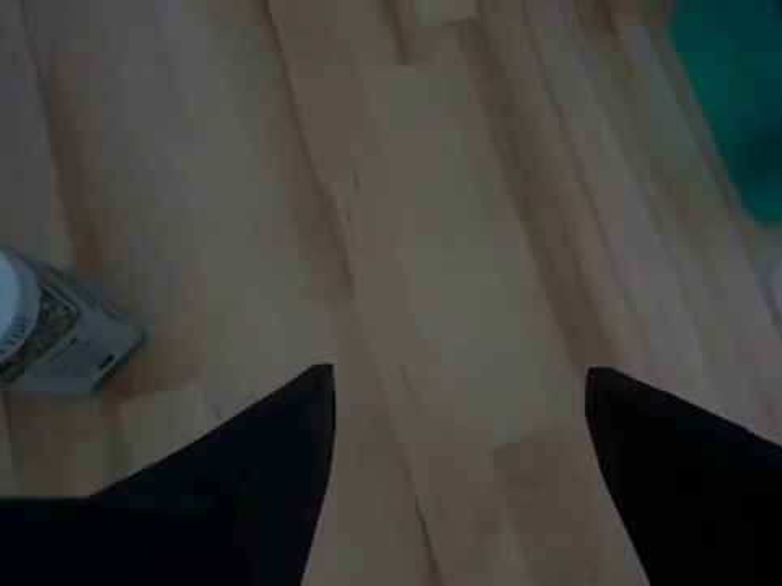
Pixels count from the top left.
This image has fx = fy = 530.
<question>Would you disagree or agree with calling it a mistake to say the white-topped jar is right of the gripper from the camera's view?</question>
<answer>Agree</answer>
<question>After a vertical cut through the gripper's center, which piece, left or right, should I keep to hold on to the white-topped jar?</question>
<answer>Left</answer>
